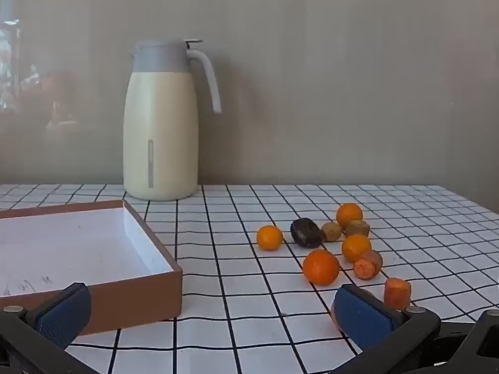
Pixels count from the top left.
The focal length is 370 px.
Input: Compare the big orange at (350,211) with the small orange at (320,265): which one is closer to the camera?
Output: the small orange
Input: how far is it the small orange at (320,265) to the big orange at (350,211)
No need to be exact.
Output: around 7 inches
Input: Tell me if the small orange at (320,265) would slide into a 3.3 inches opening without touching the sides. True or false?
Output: true
